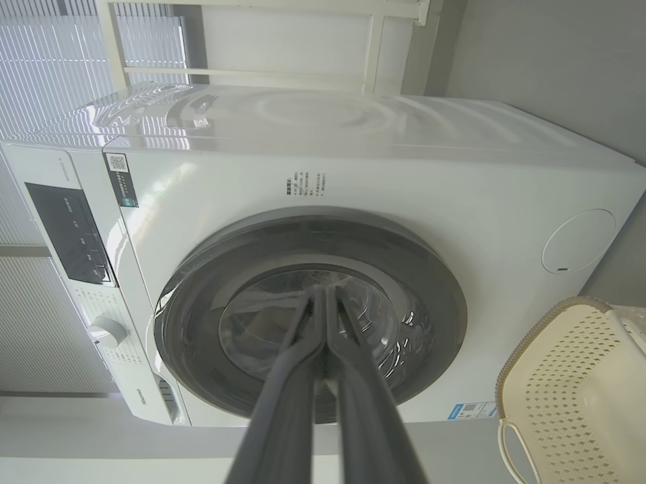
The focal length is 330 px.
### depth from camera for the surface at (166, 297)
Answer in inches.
Close to 17.5 in.

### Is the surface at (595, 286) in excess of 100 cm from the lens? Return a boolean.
false

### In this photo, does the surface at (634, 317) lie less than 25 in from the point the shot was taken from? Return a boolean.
true

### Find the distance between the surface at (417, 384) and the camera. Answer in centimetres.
Roughly 57.6 cm.

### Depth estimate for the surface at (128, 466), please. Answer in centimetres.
It's 141.6 cm away.

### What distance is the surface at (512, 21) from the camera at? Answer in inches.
Looks like 27.9 in.

